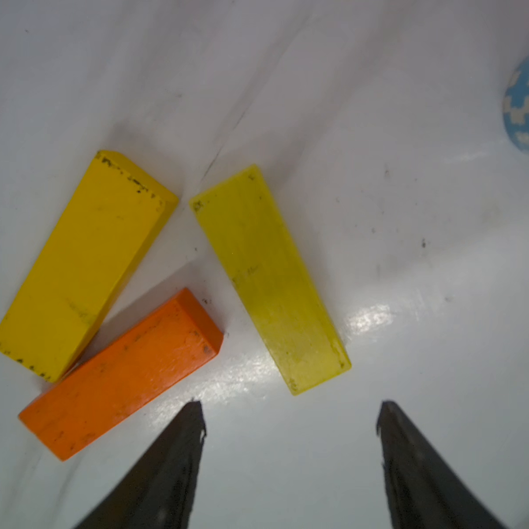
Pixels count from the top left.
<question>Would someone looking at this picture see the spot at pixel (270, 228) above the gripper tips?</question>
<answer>Yep.</answer>
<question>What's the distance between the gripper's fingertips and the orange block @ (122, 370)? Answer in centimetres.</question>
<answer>About 7.6 centimetres straight-line.</answer>
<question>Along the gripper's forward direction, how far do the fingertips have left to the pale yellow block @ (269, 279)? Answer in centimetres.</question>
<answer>It's 3.5 centimetres.</answer>
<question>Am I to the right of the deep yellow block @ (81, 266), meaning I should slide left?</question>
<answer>yep</answer>
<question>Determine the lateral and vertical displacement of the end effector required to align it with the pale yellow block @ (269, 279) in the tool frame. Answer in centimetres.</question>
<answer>Shift 0.8 centimetres left and 2.9 centimetres up.</answer>
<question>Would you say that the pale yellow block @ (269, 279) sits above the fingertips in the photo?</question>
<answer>Yep.</answer>
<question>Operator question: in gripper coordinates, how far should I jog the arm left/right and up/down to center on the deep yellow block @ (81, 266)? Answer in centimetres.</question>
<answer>You'd move 8.0 centimetres left and 3.3 centimetres up.</answer>
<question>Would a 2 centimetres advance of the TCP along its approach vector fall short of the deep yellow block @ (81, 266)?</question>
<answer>yep</answer>
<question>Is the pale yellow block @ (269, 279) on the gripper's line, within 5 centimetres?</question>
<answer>yep</answer>
